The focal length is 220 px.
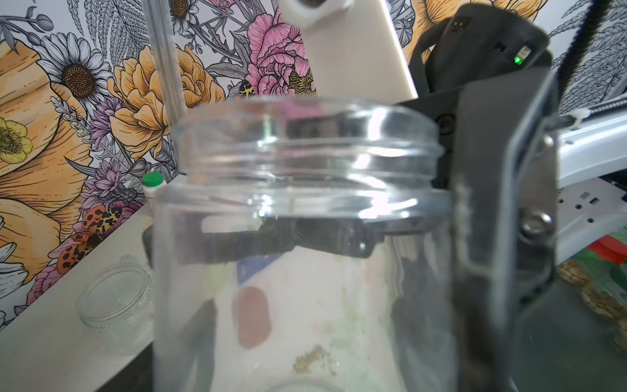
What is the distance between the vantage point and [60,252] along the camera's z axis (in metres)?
0.429

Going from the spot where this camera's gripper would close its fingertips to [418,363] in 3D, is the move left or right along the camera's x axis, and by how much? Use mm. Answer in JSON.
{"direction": "right", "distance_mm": 29}

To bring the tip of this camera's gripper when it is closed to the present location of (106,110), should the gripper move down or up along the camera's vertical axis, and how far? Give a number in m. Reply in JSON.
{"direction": "up", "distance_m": 0.206}

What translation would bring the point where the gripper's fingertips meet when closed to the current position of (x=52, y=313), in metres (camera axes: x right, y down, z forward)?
(-0.441, 0.151, 0.284)

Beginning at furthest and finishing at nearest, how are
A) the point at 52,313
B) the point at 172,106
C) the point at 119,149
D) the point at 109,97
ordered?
the point at 172,106, the point at 119,149, the point at 109,97, the point at 52,313

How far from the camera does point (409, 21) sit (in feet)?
1.504

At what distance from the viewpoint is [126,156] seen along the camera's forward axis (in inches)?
20.90

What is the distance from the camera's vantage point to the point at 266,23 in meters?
0.500

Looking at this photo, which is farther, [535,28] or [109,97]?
[109,97]

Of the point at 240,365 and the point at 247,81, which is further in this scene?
the point at 247,81

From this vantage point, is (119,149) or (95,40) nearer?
(95,40)

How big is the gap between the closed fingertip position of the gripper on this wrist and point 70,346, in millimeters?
490

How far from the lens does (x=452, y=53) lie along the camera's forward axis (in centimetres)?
13.9

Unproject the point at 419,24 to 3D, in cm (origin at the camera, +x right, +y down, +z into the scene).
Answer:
(23.5, -32.3, 45.8)

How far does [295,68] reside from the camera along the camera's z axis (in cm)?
54.2

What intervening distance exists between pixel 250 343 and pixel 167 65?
70.3cm

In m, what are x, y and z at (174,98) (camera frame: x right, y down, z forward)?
(-0.372, -0.239, 0.618)

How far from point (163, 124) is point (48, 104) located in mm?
270

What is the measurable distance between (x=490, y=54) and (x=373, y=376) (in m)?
0.167

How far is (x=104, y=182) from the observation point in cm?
48.8

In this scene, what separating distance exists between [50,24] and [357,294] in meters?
0.579

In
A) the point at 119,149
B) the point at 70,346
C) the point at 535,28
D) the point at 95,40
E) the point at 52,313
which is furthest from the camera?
the point at 119,149

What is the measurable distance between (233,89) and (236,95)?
1.5 cm

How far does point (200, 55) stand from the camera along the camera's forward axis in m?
0.560

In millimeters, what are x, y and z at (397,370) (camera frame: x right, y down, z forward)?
(24, 45, 58)

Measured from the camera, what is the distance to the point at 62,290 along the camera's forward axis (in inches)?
16.09
